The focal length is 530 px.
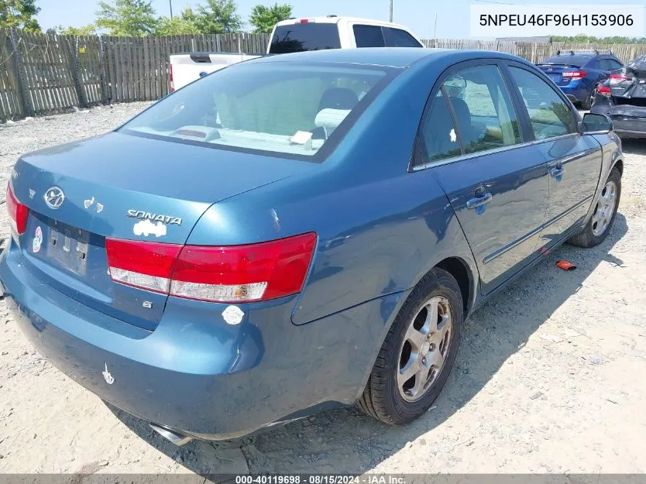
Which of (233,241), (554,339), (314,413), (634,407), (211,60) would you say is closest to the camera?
(233,241)

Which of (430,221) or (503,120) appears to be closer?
(430,221)

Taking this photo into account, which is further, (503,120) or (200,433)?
(503,120)

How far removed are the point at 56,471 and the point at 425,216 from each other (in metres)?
1.90

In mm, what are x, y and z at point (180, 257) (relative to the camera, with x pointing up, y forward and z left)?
(-49, 1666, 447)

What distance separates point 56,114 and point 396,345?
41.4ft

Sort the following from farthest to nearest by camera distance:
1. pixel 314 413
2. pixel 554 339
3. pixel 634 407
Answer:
1. pixel 554 339
2. pixel 634 407
3. pixel 314 413

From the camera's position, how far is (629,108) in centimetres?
809

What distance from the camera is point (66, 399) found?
105 inches

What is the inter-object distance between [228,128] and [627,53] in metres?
31.0

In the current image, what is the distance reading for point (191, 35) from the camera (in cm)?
1665

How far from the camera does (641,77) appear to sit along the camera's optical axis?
26.7ft

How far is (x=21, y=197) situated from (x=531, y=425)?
2528 mm

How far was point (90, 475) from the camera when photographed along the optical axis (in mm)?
2221

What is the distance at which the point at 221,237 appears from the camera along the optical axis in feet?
5.38

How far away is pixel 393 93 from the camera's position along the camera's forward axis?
7.76 feet

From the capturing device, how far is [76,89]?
521 inches

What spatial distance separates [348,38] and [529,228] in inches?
208

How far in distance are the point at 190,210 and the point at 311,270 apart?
1.45 feet

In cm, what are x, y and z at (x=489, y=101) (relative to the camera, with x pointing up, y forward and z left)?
(83, 311, -98)

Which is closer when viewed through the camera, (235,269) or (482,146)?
(235,269)

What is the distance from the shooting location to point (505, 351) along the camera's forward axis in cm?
319

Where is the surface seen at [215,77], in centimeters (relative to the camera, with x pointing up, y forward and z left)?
(98, 314, 64)
